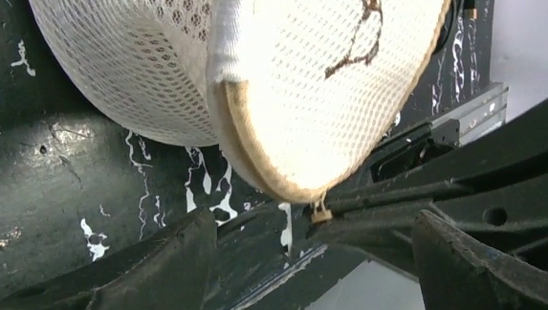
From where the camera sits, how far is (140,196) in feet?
0.849

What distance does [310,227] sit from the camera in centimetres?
18.4

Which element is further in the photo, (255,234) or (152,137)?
(255,234)

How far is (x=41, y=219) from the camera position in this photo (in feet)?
0.737

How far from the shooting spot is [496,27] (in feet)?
2.048

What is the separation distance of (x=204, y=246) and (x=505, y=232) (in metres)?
0.121

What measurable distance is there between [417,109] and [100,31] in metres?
0.383

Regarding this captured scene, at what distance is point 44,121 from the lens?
0.715ft

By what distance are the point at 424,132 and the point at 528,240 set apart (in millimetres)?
343

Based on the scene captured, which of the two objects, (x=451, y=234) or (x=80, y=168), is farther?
(x=80, y=168)

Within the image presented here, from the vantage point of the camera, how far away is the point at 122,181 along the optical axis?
25.0 centimetres

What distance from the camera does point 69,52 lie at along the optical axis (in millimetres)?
198

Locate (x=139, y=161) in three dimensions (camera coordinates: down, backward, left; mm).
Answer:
(4, -255, 79)

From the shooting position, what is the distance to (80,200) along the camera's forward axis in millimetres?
236

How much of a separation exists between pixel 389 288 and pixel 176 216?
13.31 inches

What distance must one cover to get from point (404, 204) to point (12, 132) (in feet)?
0.612

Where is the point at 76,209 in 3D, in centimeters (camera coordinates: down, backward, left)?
(3.0, -23.5, 10.6)

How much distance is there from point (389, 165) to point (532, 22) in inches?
14.35

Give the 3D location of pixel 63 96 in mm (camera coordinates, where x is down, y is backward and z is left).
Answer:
(-30, -222, 106)

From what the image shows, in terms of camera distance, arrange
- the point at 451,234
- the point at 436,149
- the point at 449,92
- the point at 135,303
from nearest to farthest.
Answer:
the point at 135,303
the point at 451,234
the point at 436,149
the point at 449,92

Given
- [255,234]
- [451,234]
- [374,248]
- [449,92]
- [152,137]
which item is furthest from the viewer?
[449,92]

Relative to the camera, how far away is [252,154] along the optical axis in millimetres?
136

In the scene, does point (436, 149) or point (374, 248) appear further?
point (436, 149)
